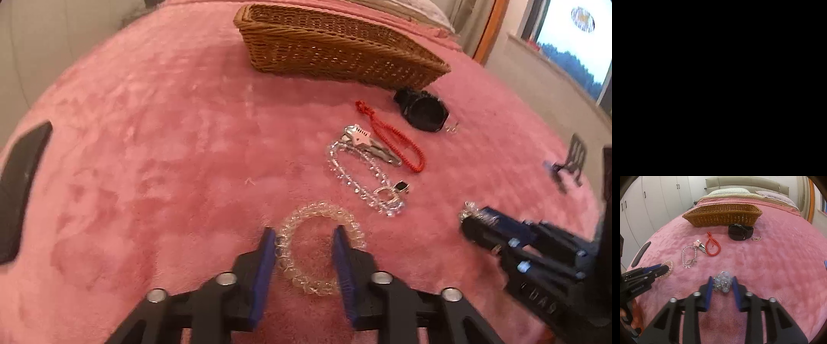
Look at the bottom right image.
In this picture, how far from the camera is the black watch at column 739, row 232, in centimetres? approximately 18.2 centimetres
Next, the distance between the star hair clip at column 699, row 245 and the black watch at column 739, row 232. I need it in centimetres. approximately 10.4 centimetres
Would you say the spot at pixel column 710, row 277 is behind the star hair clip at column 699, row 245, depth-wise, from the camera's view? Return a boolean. false
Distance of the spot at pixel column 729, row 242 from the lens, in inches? approximately 7.5 inches
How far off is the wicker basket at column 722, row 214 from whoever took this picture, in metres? approximately 0.214 metres
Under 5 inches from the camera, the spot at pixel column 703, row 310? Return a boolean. true
